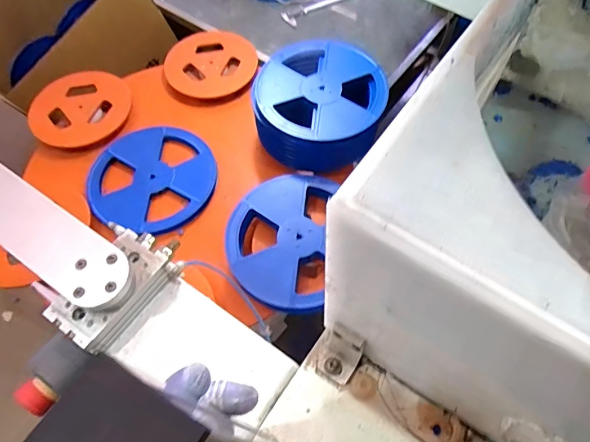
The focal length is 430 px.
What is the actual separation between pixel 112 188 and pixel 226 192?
0.304m

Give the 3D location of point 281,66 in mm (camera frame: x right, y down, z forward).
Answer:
(-32, -383, 1071)

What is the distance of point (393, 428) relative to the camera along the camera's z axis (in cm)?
42.0

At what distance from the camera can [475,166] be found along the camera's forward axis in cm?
25.2

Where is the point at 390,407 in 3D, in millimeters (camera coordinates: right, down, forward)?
(96, 188, 430)

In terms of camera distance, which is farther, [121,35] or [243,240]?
[121,35]

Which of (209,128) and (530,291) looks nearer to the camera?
(530,291)

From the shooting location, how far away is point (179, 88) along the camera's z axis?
4.122ft

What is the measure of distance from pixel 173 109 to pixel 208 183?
0.985 feet

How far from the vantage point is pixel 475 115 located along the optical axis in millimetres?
270

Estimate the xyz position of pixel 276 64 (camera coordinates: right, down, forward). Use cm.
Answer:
(-4.5, -38.7, 106.8)

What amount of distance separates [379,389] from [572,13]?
0.488m

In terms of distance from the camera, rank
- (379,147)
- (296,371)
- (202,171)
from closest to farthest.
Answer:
(379,147) → (296,371) → (202,171)

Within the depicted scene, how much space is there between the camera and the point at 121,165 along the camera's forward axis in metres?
1.175

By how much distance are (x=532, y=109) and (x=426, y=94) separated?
40.3cm

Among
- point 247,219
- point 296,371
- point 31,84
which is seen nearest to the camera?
point 296,371

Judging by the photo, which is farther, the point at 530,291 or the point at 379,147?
the point at 379,147

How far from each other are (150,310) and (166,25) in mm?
1314

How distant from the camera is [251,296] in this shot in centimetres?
93.6

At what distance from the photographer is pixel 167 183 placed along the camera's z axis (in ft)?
3.669

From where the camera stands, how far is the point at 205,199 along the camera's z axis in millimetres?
1091

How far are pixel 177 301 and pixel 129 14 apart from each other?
121.3cm

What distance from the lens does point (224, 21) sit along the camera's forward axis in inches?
58.20
